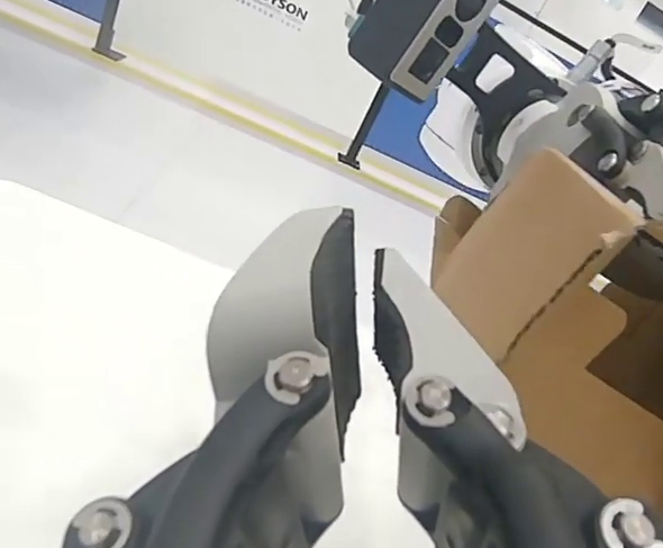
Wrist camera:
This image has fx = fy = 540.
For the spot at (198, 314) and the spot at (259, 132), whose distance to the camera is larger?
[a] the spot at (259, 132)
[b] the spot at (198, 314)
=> a
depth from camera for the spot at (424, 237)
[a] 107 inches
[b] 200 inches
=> a
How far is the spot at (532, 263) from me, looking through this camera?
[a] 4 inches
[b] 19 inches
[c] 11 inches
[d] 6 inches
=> d
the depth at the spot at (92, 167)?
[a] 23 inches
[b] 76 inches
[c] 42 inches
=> b
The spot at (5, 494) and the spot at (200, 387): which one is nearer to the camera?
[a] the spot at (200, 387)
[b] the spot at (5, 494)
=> b
